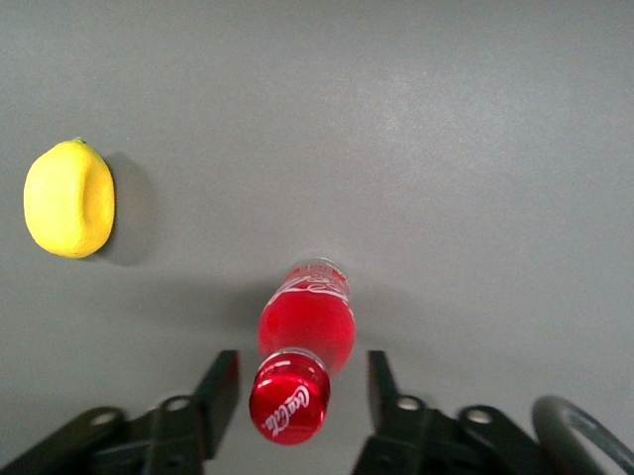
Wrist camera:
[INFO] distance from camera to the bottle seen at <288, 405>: 0.120m.
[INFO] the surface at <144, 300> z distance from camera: 0.312m.
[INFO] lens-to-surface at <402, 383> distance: 0.312m.
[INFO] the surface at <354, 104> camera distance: 0.294m.
